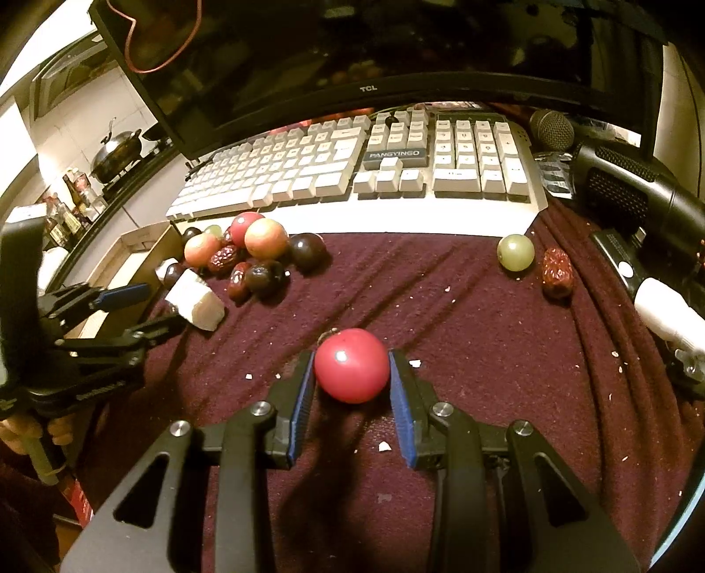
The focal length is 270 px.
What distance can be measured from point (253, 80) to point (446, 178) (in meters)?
0.27

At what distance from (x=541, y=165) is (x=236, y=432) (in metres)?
0.28

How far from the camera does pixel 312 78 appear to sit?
23.7cm

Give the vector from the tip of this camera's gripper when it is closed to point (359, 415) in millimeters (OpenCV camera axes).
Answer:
(4, 20, -15)

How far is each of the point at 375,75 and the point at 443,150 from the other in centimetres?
13.0

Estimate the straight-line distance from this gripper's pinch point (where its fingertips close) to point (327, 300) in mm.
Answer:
47

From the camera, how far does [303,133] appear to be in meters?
0.27

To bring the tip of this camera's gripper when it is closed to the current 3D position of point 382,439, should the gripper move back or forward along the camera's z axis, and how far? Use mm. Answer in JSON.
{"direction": "back", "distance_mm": 25}

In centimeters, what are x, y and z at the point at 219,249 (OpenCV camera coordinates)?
(-11.2, -3.5, 21.3)

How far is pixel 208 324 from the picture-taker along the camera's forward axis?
170 mm

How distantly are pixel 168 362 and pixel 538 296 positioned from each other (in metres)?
0.25

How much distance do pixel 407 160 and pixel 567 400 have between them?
0.658 feet

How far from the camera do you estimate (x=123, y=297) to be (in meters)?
0.17

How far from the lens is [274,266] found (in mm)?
175

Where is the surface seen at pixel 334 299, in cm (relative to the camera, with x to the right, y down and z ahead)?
(-0.9, 0.5, 16.2)

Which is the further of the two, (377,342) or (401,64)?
(401,64)

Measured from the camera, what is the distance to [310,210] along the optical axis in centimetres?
22.3

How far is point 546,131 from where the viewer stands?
0.18 m

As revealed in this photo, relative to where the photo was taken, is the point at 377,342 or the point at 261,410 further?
the point at 377,342

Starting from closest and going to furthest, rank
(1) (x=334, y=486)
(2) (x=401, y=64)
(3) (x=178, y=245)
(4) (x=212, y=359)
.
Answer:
(1) (x=334, y=486) < (4) (x=212, y=359) < (2) (x=401, y=64) < (3) (x=178, y=245)

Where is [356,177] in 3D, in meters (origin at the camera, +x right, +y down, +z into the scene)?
(0.006, -0.089, 0.200)

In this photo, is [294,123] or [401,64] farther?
[294,123]

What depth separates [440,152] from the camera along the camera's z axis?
0.19 metres

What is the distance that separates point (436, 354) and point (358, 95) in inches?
10.98

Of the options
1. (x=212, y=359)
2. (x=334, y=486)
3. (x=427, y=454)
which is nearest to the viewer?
(x=427, y=454)

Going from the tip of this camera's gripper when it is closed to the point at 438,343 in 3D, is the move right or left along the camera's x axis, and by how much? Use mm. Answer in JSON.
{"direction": "right", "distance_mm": 43}

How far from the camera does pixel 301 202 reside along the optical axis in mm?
231
